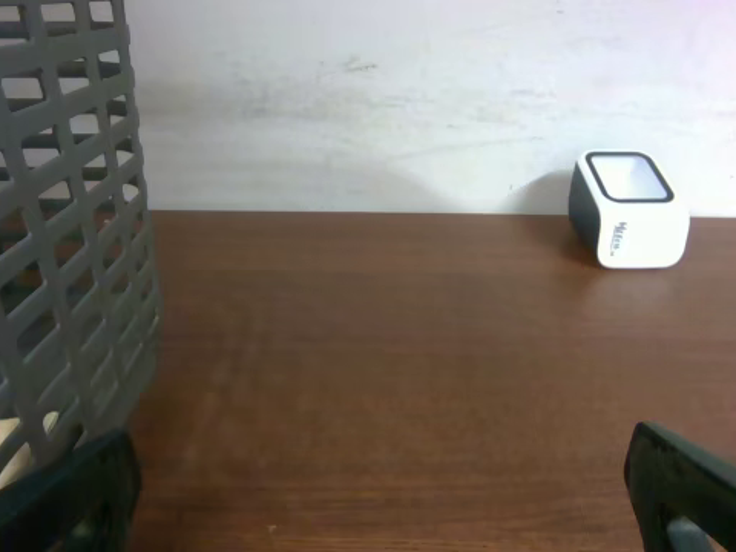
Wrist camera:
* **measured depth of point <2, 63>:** 17.8 cm
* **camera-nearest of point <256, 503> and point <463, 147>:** point <256, 503>
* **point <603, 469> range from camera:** 29.5 cm
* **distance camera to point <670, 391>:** 35.2 cm
